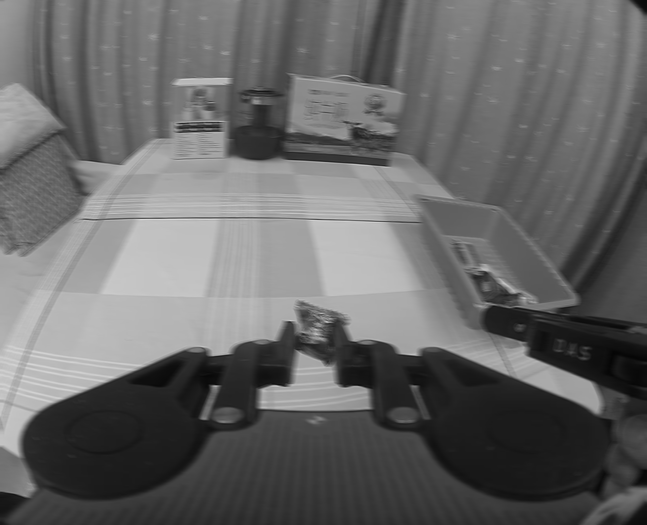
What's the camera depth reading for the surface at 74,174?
956 millimetres
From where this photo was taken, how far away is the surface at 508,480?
34 millimetres
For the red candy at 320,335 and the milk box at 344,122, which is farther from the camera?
the milk box
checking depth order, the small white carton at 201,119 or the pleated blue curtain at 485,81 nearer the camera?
the small white carton
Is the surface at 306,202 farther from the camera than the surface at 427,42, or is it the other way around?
the surface at 427,42
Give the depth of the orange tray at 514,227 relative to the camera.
474 millimetres
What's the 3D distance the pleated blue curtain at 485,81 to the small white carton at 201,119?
832 millimetres
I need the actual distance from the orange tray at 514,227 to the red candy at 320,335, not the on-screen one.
500 millimetres
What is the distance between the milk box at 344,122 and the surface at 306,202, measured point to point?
261 millimetres
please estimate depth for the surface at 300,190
582 millimetres
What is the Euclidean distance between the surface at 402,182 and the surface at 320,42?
469 millimetres
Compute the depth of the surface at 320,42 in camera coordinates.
702 millimetres
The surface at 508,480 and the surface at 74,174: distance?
1465 millimetres
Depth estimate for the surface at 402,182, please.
689 millimetres
